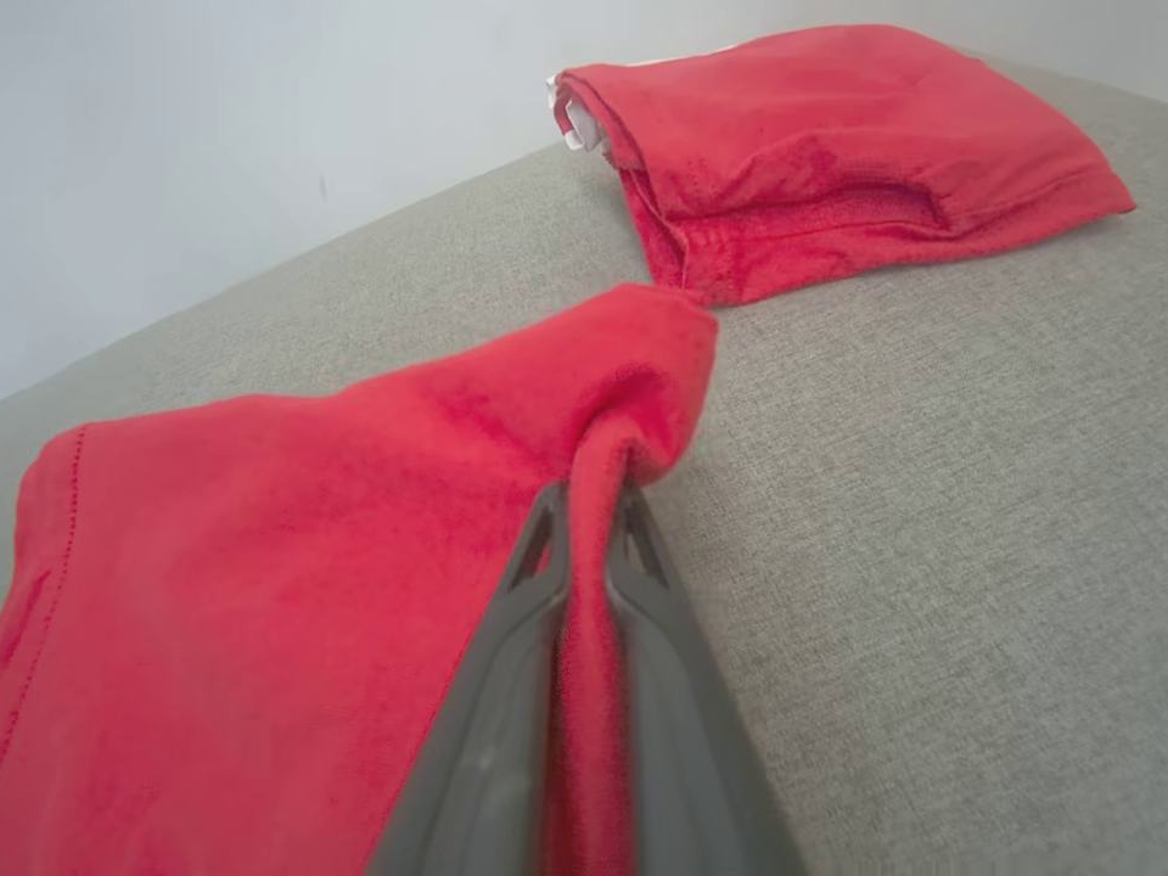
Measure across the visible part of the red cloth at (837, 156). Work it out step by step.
Physical size ≈ 14.1 cm
Opposite edges: (626, 191), (1065, 119)
Size in pixels = √((1065 - 626)² + (191 - 119)²) = 445 px
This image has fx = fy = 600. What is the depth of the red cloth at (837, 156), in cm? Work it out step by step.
Depth = focal length × physical size / size in pixels = 600 × 14.1 / 445 = 19.0 cm
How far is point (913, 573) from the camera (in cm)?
13.6
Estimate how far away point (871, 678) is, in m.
0.125
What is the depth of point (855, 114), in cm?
19.3
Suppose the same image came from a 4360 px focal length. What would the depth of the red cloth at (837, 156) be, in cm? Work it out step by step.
Depth = focal length × physical size / size in pixels = 4360 × 14.1 / 445 = 138.1 cm
